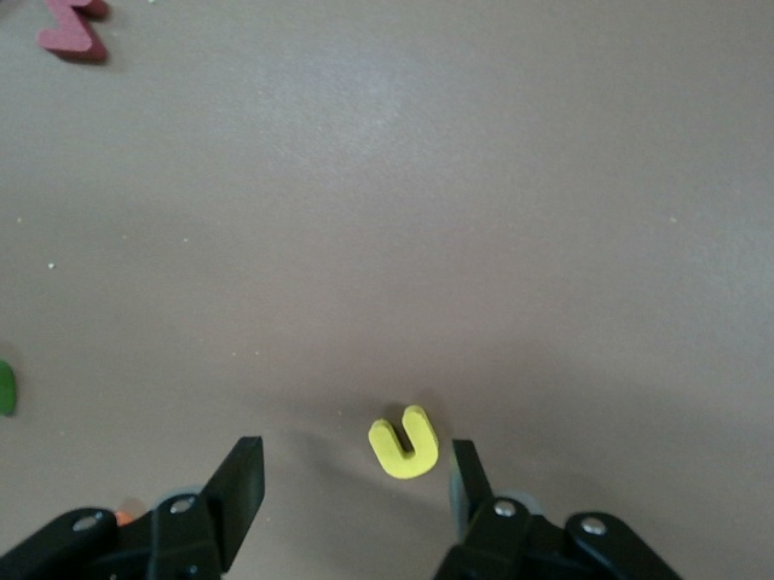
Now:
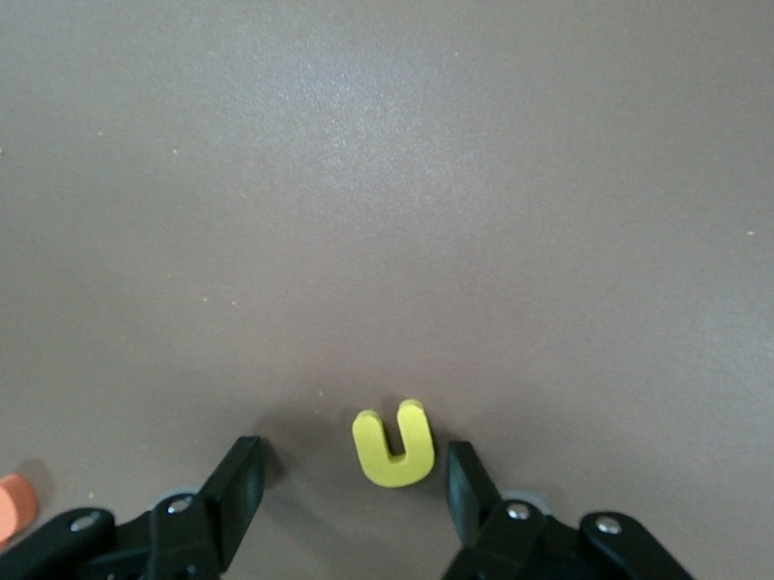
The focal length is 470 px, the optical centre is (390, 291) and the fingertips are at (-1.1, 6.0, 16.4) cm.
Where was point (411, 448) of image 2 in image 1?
[418, 446]
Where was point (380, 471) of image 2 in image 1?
[396, 466]
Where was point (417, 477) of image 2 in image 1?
[426, 470]
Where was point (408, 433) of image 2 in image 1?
[413, 433]
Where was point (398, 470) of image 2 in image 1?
[411, 465]
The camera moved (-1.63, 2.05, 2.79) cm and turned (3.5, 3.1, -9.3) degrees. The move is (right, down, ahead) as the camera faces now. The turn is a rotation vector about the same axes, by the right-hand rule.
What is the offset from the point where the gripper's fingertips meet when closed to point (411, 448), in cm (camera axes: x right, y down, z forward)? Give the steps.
In image 1: (418, 446)
Lens distortion: small
With the camera's turn undone = (418, 446) rotated by (-3.5, -3.1, 9.3) degrees = (365, 479)
Shift in x = 365 - 411 = -46 px
Pixels from centre = 365 - 390 = -25 px
Depth = (focal length * move right - pixels from centre * move ahead) / shift = (470 * (-1.63) - (-25) * 2.79) / (-46) = (-766.1 - (-69.75)) / (-46) = -696.35 / (-46) = 15.1 cm
Right of the camera = (x - centre x) * depth / focal length = (411 - 390) * 15.1 / 470 = 0.7 cm
Down from the camera = (y - centre y) * depth / focal length = (448 - 291) * 15.1 / 470 = 5.0 cm
Offset = (right, down, depth) - fingertips = (0.7, 5.0, 15.1) - (-1.1, 6.0, 16.4) = (1.8, -1.0, -1.3) cm
Between the fingers? maybe
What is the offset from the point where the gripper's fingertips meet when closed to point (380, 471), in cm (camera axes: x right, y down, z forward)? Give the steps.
In image 1: (396, 466)
Lens distortion: small
With the camera's turn undone = (396, 466) rotated by (-3.5, -3.1, 9.3) degrees = (339, 496)
Shift in x = 339 - 380 = -41 px
Pixels from centre = 339 - 390 = -51 px
Depth = (focal length * move right - pixels from centre * move ahead) / shift = (470 * (-1.63) - (-51) * 2.79) / (-41) = (-766.1 - (-142.29)) / (-41) = -623.81 / (-41) = 15.2 cm
Right of the camera = (x - centre x) * depth / focal length = (380 - 390) * 15.2 / 470 = -0.3 cm
Down from the camera = (y - centre y) * depth / focal length = (471 - 291) * 15.2 / 470 = 5.8 cm
Offset = (right, down, depth) - fingertips = (-0.3, 5.8, 15.2) - (-1.1, 6.0, 16.4) = (0.8, -0.2, -1.2) cm
Between the fingers? yes
